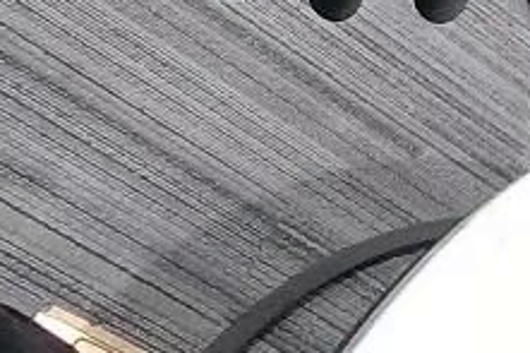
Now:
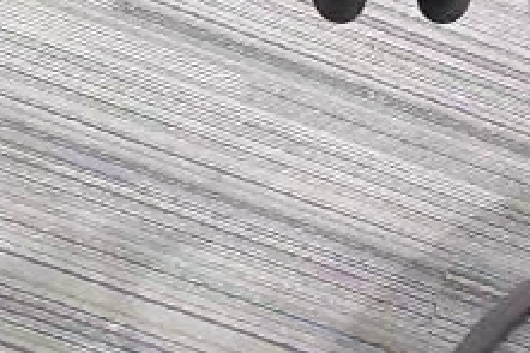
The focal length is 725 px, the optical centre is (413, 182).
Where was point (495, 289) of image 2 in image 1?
[321, 247]
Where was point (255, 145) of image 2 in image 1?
[117, 53]
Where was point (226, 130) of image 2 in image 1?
[90, 31]
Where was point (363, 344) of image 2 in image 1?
[180, 271]
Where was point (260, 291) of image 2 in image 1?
[86, 197]
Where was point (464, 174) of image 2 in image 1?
[317, 135]
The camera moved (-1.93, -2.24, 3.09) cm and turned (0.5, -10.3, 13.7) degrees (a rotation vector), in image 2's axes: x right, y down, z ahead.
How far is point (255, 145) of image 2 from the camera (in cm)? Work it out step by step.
Same point in image 1: (117, 53)
Lens distortion: small
Corrected for the turn = (117, 53) rotated by (-0.5, 10.3, -13.7) degrees = (240, 121)
Parallax in y = 121 − 145 = -24 px
Pixels from centre = 121 − 182 = -61 px
Depth = (focal length × move down − pixels from centre × move ahead) ÷ parallax = (725 × (-2.24) − (-61) × 3.09) ÷ (-24) = (-1624 − (-188.49)) ÷ (-24) = -1435.51 ÷ (-24) = 59.8 cm
